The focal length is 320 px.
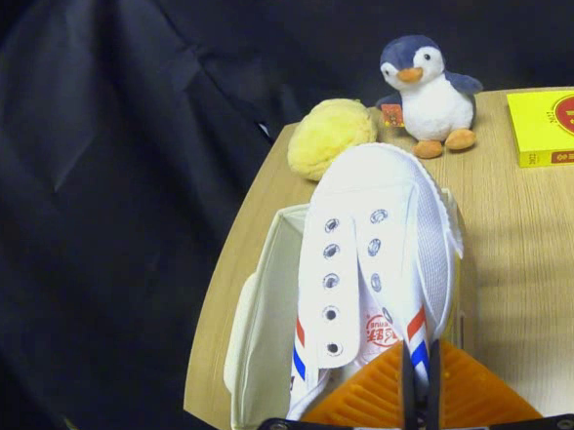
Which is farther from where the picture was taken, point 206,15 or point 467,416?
point 206,15

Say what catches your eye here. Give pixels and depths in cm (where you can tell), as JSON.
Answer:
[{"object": "cream storage box", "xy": [264, 318], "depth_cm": 30.8}, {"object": "penguin plush", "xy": [424, 95], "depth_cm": 43.0}, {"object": "white canvas shoe", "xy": [371, 260]}, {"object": "yellow plush ball", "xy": [326, 136], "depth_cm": 51.5}]

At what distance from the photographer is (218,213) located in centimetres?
113.6

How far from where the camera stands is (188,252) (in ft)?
3.569

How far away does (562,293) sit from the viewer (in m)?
0.247

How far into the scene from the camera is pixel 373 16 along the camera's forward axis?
0.588 meters

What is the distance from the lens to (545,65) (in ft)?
1.489

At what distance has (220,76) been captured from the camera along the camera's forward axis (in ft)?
3.088

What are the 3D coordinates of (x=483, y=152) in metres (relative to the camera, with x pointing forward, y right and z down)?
(0.441, 0.313, -0.122)

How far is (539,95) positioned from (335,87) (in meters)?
0.559

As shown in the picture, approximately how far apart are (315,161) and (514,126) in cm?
34.0

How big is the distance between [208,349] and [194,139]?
0.732 m

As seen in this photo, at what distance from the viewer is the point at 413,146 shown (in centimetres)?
52.8

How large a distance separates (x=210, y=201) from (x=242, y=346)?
0.879 meters

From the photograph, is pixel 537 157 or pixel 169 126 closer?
pixel 537 157

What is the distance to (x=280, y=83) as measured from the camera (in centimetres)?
91.7

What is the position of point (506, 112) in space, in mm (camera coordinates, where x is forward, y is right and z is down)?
(469, 393, -232)

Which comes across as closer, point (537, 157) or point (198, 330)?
point (537, 157)
